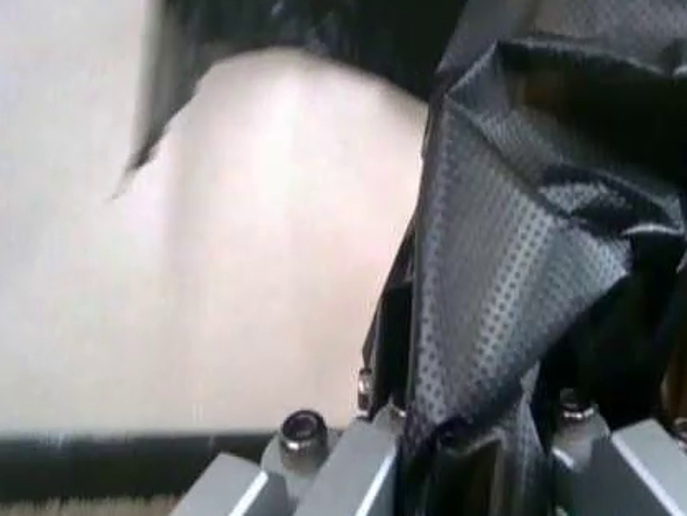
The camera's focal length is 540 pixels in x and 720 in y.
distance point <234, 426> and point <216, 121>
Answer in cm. 20.9 centimetres
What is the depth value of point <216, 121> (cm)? 32.3 centimetres
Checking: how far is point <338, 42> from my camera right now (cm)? 30.4 centimetres
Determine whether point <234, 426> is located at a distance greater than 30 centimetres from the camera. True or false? True
